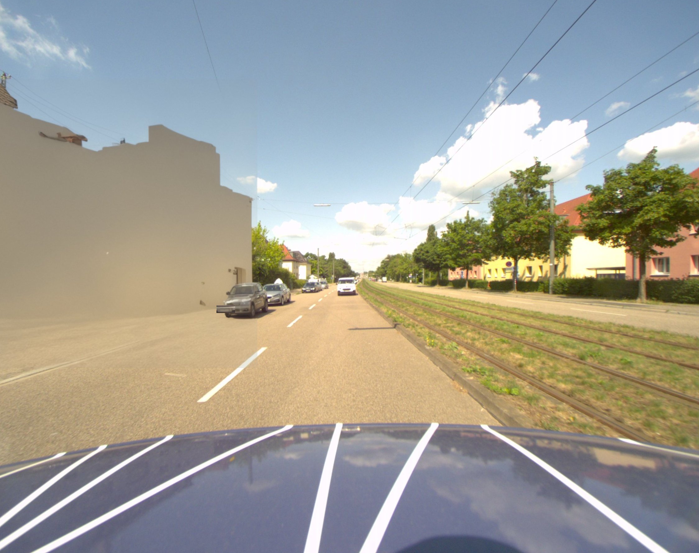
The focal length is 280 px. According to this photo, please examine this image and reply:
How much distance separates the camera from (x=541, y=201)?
27893 mm

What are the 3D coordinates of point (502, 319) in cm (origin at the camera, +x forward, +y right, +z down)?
(1131, 598, 170)

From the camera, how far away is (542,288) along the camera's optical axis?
30.6 metres

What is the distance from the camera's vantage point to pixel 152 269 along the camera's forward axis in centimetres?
1809

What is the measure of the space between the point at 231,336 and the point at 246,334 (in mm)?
449

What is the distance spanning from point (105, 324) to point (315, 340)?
928 cm

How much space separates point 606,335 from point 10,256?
20.8 meters

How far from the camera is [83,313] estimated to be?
1072cm

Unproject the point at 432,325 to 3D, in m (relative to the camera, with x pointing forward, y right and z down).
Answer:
(10.05, 2.90, 1.74)

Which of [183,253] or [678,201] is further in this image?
[183,253]

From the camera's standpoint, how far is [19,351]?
6.89m

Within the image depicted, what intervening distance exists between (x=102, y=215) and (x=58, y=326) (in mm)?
7371

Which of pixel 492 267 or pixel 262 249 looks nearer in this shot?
pixel 262 249

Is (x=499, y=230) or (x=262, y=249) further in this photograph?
(x=262, y=249)

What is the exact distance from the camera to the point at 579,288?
969 inches

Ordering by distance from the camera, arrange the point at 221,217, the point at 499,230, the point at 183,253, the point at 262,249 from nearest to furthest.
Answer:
1. the point at 183,253
2. the point at 499,230
3. the point at 262,249
4. the point at 221,217

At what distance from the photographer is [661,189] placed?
18.8m

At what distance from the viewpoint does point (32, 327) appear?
9.91 metres

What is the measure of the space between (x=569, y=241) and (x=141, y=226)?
35.8m

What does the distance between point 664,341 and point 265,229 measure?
3486 centimetres

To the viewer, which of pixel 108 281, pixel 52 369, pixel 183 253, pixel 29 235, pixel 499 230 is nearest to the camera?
pixel 52 369

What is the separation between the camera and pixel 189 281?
23581 millimetres

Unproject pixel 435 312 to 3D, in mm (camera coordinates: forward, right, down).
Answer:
(13757, 4123, 1758)
